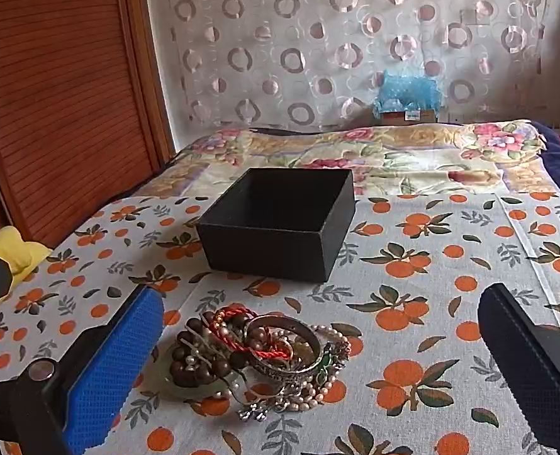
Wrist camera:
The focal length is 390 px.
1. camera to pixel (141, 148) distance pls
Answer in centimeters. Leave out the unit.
140.8
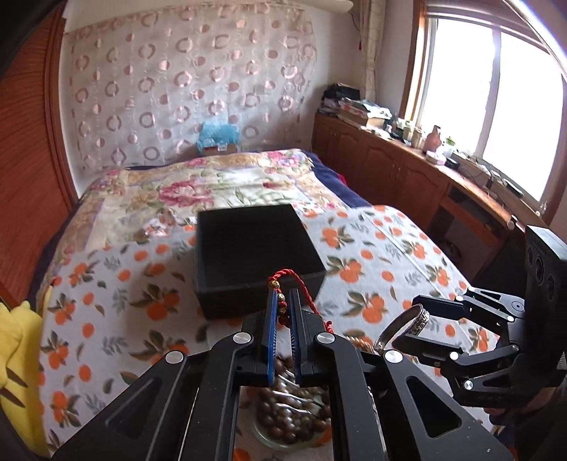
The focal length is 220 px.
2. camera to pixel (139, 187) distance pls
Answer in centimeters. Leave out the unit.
95.9
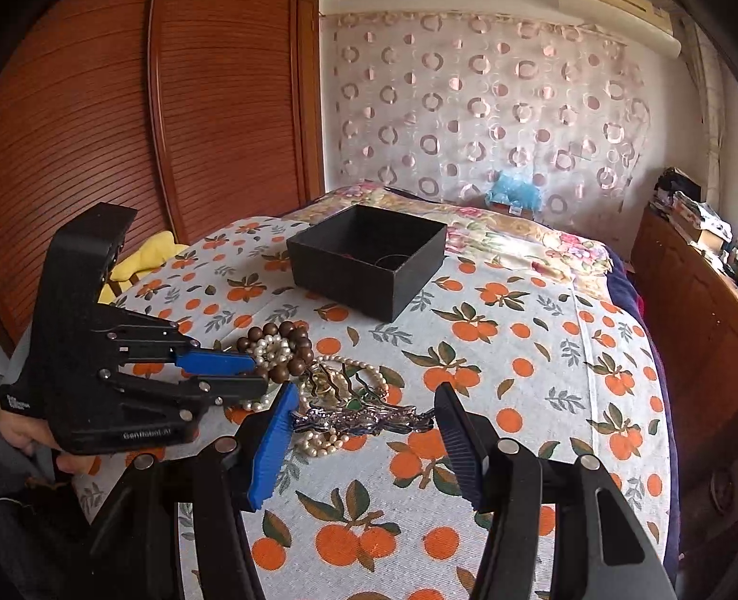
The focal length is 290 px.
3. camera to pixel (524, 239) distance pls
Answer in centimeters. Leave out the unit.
111.1
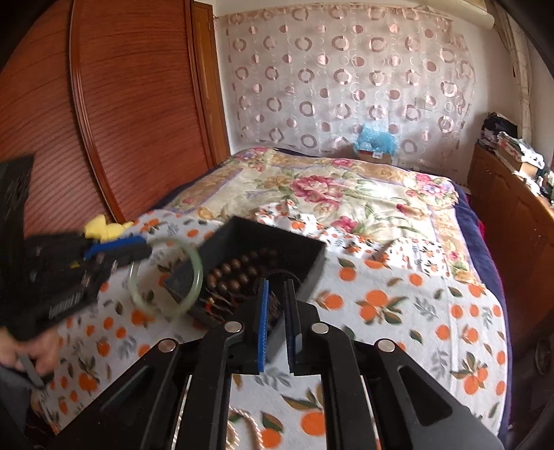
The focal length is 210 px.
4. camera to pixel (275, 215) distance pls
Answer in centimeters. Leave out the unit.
75.7
